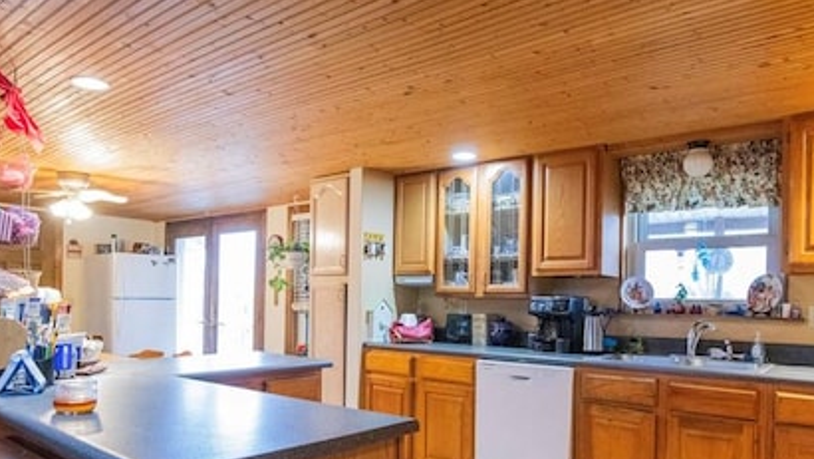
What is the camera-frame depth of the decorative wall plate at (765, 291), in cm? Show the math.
Opposite edges: (765, 273), (765, 315)
Actual size parallel to the image plane ≈ 21.7 cm
Size in pixels = 315 - 273 = 42 px
Focal length ≈ 630 px
Distance from the camera = focal length * actual size / size in pixels = 630 * 21.7 / 42 = 325.5 cm
